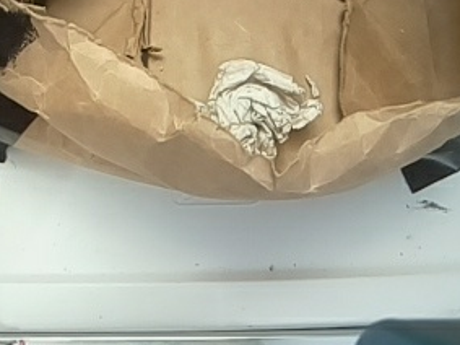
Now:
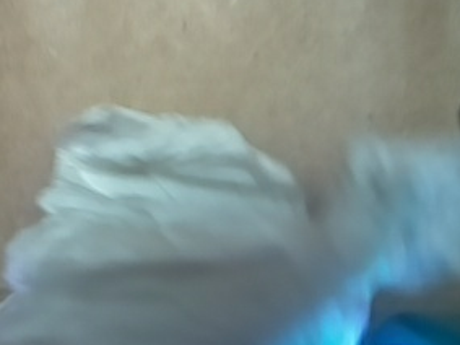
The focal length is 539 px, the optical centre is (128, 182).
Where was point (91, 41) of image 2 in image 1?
[204, 69]
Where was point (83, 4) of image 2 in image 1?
[201, 59]
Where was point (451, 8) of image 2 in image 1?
[298, 52]
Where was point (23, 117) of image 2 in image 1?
[187, 90]
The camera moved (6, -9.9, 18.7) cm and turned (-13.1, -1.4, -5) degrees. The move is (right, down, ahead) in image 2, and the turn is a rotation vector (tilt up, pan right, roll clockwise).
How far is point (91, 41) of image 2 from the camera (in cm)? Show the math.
Match in image 1: (204, 69)
Lens distortion: small
With the camera's turn undone = (204, 69) rotated by (13.1, 1.4, 5) degrees = (240, -61)
Parallax in x = 240 − 91 = 149 px
Pixels from centre = 240 − 128 = 112 px
Depth = (focal length × move right − pixels from centre × move ahead) / parallax = (539 × 6 − 112 × 18.7) / 149 = (3234 − 2094.4) / 149 = 1139.6 / 149 = 7.6 cm
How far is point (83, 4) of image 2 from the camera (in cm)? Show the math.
Match in image 1: (201, 59)
Lens distortion: small
With the camera's turn undone = (201, 59) rotated by (13.1, 1.4, 5) degrees = (238, -73)
Parallax in x = 238 − 83 = 155 px
Pixels from centre = 238 − 128 = 110 px
Depth = (focal length × move right − pixels from centre × move ahead) / parallax = (539 × 6 − 110 × 18.7) / 155 = (3234 − 2057) / 155 = 1177 / 155 = 7.6 cm
